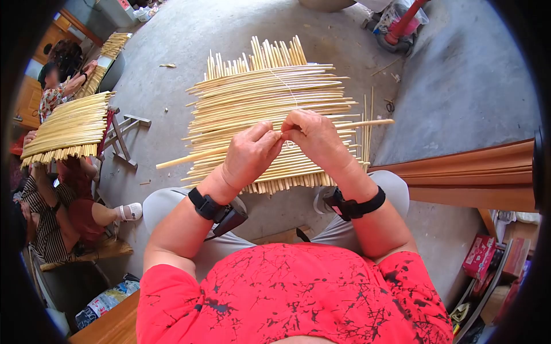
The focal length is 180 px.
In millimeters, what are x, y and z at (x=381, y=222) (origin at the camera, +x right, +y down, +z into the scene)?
(168, 85, 238)

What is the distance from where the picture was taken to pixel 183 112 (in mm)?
781

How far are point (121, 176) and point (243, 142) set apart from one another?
1.024m

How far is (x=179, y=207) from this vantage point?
26.7 cm

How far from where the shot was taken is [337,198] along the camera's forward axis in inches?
11.91

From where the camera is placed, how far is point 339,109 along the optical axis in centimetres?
52.3

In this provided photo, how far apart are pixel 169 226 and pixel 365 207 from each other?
324 mm

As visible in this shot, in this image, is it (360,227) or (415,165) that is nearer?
(360,227)

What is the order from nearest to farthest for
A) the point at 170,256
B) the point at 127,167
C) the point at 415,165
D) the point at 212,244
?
the point at 170,256
the point at 212,244
the point at 415,165
the point at 127,167

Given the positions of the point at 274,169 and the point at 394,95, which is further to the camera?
the point at 394,95

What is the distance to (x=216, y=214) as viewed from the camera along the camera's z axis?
11.35 inches

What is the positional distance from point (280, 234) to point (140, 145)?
35.39 inches

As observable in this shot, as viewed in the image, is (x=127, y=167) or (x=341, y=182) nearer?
(x=341, y=182)

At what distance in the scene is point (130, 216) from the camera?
2.281ft

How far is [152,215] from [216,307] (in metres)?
0.252

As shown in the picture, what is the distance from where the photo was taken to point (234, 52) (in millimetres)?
789

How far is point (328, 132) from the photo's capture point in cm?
23.7

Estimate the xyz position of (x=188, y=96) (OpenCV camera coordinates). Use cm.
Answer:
(-46.9, -38.6, 79.0)

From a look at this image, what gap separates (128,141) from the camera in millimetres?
776

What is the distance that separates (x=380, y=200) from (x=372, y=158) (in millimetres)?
604

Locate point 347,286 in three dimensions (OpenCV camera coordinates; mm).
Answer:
(94, 153, 181)

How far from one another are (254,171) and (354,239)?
25.5cm

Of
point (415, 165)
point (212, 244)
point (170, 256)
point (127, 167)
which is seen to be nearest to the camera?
point (170, 256)
